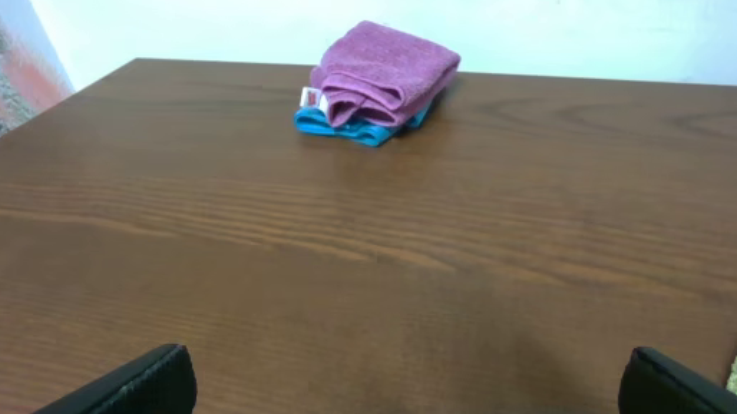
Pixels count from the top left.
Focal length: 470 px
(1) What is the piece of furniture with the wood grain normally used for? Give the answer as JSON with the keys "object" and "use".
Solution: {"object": "table", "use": "holding things on a flat surface, such as for eating or working"}
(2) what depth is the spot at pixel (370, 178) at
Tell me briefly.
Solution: I'd say 16.7 inches.
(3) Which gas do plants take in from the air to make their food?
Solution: Plants take in carbon dioxide to make their food.
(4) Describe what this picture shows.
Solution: A folded purple cloth rests on a blue one near the far edge of a brown wooden table, with the dark tips of a gripper at the bottom of the view.
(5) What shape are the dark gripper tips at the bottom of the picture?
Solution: They are wedge-like, with rounded ends.
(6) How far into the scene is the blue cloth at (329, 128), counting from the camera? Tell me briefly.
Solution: Around 18.9 inches.
